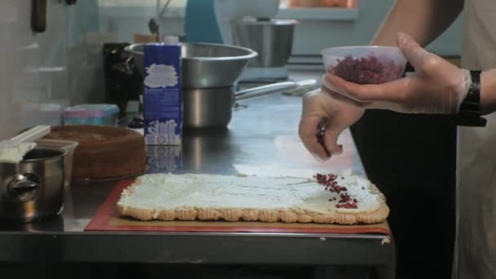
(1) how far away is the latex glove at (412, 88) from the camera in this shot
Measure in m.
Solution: 1.60
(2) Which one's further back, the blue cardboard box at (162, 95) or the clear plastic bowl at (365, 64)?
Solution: blue cardboard box
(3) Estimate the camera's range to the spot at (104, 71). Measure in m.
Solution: 2.50
